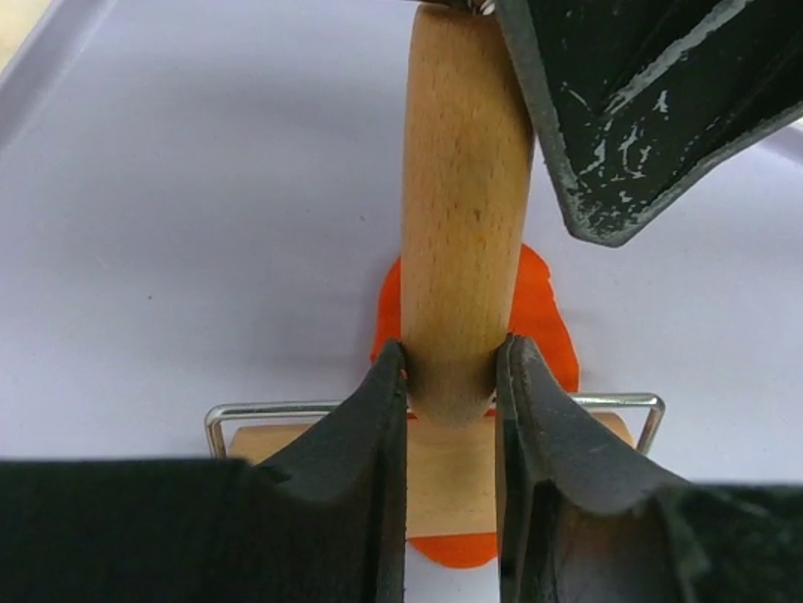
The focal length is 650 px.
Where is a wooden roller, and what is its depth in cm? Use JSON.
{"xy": [468, 127], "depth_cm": 10.7}
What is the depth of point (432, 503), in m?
0.159
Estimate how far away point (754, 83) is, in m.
0.097
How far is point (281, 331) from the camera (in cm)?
20.2
